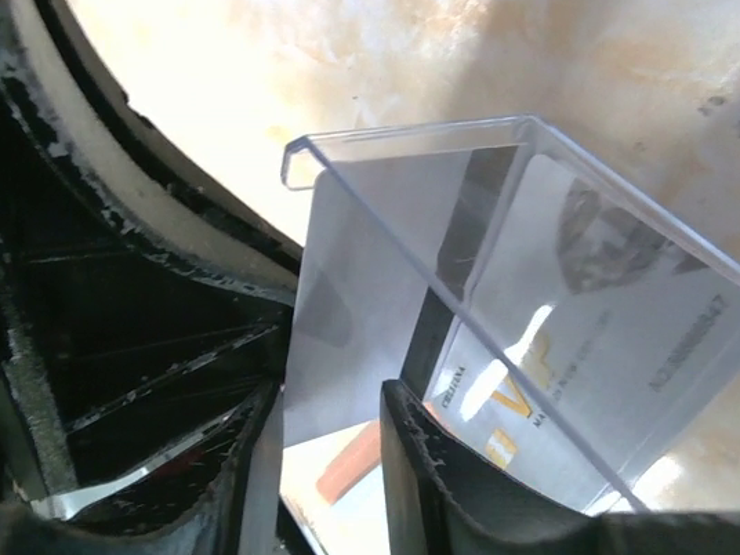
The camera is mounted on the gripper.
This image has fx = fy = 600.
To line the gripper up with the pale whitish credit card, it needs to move 6.9 cm to the right.
